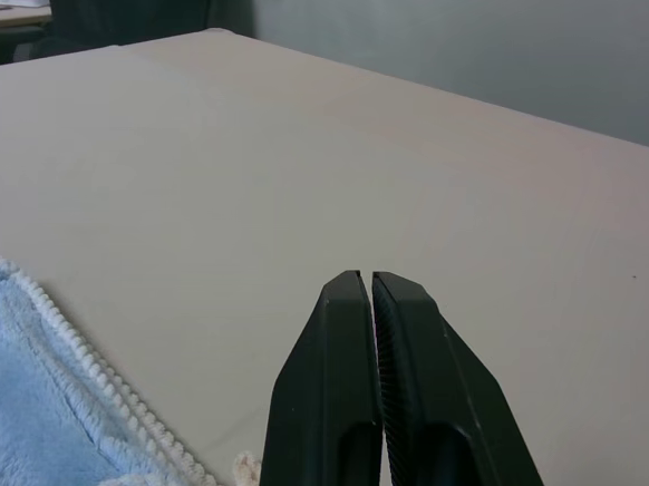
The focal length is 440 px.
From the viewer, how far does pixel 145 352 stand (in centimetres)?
19.3

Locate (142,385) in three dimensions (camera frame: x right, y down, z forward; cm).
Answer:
(-7.5, 5.8, 17.9)

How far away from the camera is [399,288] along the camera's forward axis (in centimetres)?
8.4

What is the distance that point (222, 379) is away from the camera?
0.184 metres

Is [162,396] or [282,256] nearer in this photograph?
[162,396]

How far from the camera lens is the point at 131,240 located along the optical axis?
0.263 meters

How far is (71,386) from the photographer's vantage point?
17.1 centimetres

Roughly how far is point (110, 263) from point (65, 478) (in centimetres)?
12.7

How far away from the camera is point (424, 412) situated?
0.197ft

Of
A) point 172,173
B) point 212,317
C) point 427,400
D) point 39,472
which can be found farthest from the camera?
point 172,173

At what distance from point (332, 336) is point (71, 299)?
0.645ft

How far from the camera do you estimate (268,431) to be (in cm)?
6.2

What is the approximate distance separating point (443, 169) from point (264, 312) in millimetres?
218

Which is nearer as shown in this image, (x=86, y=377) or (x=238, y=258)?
(x=86, y=377)

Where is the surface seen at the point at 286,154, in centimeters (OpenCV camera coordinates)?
(-3.3, -7.6, 37.4)

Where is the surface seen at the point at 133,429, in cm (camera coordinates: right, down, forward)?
(-7.0, 6.9, 16.0)

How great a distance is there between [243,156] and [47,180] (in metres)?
0.149

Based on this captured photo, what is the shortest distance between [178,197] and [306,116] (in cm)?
19.8

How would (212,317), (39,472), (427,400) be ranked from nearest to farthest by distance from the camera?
1. (427,400)
2. (39,472)
3. (212,317)

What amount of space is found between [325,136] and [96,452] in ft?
1.063

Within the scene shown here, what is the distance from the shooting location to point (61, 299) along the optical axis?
21.8 centimetres

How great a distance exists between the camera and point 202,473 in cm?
14.9

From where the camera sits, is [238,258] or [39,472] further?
[238,258]
